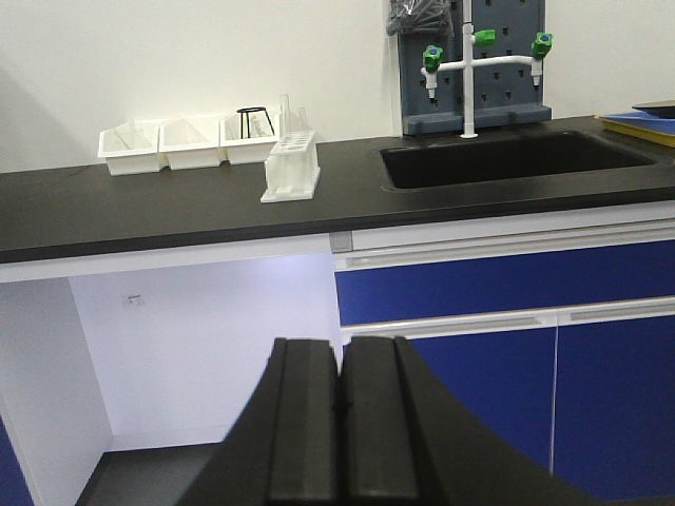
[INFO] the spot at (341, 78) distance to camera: 150.3 cm.
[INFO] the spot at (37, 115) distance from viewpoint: 154.6 cm.
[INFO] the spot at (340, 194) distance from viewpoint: 99.2 cm.
